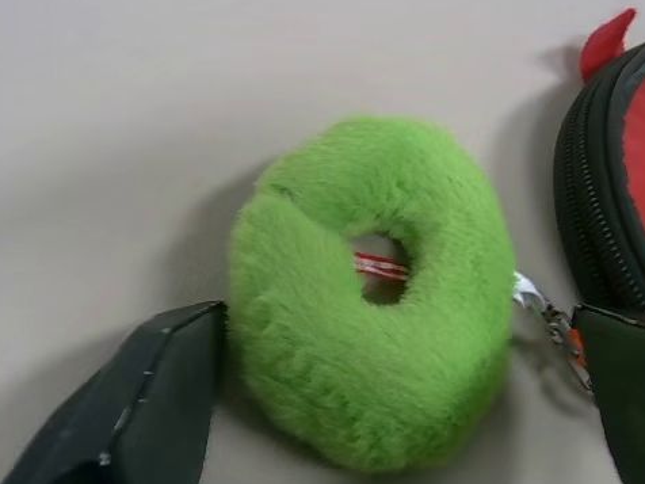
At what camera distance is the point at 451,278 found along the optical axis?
0.098 m

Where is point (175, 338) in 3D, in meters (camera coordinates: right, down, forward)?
(-0.020, 0.014, 0.076)

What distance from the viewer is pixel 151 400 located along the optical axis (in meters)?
0.067

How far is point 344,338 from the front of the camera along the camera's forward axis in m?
0.087

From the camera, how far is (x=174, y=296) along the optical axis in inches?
4.17

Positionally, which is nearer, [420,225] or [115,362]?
[115,362]

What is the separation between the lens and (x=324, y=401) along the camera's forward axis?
0.085 meters

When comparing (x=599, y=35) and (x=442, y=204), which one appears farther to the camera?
(x=599, y=35)

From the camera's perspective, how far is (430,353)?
8.9 centimetres

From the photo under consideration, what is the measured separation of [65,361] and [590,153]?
124mm

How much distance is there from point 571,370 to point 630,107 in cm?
7.6

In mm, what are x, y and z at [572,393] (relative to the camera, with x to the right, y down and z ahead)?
(55, 34, 113)

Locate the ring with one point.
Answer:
[332, 370]

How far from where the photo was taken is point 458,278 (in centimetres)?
9.8

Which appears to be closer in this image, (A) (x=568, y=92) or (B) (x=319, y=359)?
(B) (x=319, y=359)

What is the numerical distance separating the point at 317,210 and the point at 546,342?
62mm

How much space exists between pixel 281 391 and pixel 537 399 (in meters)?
0.059

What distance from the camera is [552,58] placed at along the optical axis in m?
0.168
